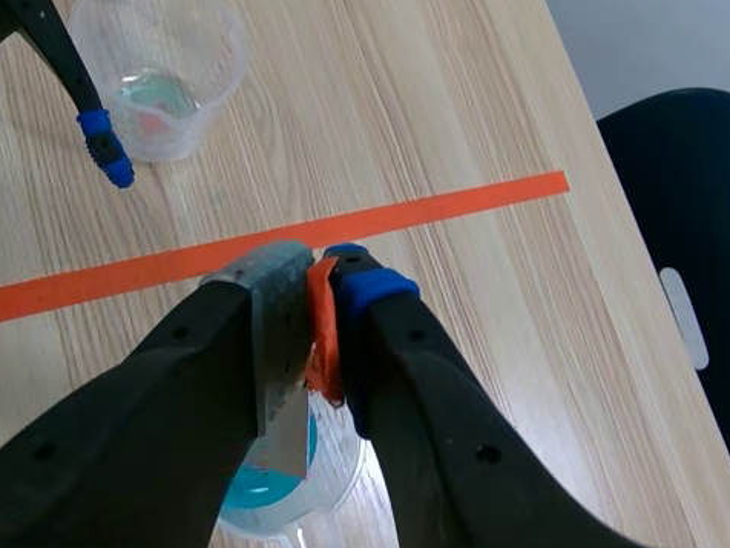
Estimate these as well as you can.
The z-distance from the camera to the spot at (264,214) is 42.2 cm.
The z-distance from the camera to the spot at (592,496) is 47.1 cm.
The z-distance from the camera to the spot at (114,435) is 6.7 cm.
